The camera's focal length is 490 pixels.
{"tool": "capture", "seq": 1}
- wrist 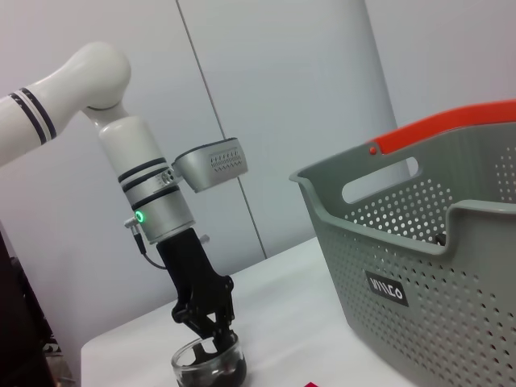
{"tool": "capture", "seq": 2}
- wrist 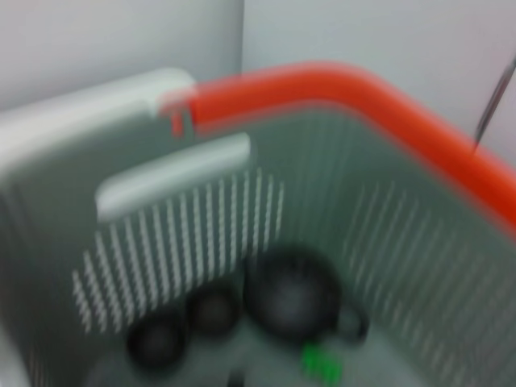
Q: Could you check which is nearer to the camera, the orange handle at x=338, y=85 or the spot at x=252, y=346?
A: The closer one is the orange handle at x=338, y=85.
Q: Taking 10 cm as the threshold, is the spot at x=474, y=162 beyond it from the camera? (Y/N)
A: Y
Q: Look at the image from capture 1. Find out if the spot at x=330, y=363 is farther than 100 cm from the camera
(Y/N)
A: N
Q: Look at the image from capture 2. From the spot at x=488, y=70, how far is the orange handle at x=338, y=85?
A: Approximately 9.9 cm.
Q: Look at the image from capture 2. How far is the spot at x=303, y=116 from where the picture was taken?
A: 33.7 cm or so.
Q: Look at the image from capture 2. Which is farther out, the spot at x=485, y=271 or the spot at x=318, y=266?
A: The spot at x=318, y=266 is the farther one.
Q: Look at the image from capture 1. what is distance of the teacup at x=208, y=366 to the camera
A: 50.1 cm, roughly.
